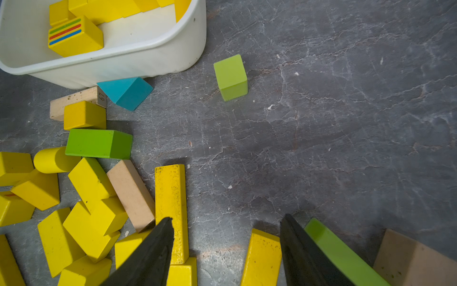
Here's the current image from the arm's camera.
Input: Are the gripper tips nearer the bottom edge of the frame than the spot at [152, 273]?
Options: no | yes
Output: no
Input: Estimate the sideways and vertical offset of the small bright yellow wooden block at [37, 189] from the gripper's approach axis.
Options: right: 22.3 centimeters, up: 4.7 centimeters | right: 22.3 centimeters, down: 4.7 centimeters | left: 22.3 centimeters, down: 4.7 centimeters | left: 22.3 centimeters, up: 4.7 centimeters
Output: left: 22.3 centimeters, down: 4.7 centimeters
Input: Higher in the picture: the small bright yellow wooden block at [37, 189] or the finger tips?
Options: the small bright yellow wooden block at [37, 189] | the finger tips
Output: the small bright yellow wooden block at [37, 189]
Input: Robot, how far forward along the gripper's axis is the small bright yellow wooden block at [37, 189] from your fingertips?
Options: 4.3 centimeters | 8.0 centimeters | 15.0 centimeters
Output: 8.0 centimeters
